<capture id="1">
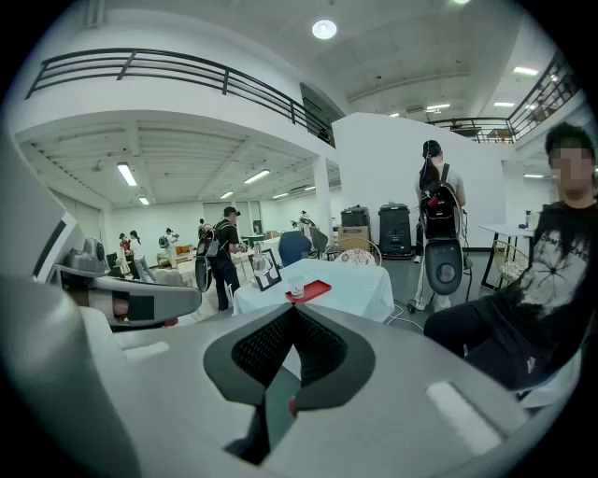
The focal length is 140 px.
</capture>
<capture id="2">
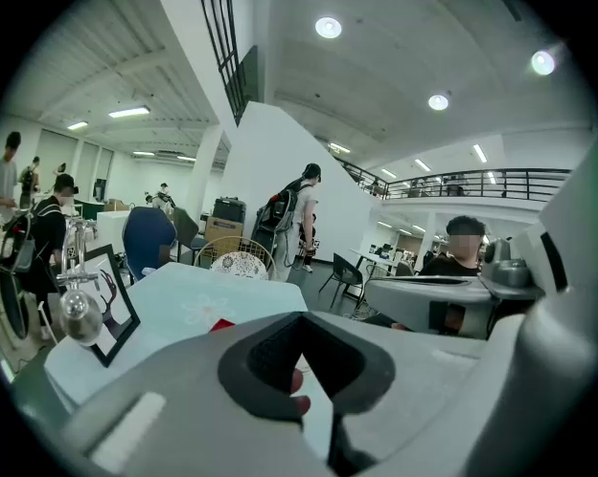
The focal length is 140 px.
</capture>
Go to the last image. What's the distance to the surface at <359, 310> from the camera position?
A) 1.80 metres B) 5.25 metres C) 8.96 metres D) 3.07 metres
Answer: A
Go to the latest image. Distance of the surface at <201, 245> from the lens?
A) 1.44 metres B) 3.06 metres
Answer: A
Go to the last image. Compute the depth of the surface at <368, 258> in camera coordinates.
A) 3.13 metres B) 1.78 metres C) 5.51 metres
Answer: B
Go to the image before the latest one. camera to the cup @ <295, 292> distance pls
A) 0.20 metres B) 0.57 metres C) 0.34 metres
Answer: B
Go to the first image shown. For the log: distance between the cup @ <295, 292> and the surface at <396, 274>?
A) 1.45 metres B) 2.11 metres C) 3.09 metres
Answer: B
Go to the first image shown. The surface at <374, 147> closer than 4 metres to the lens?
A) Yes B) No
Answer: A
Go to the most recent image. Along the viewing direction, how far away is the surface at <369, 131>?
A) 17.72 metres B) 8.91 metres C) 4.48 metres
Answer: C
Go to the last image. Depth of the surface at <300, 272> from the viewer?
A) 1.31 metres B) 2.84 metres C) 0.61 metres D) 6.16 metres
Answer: B
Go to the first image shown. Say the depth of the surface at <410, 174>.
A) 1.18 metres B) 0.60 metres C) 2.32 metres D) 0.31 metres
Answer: C
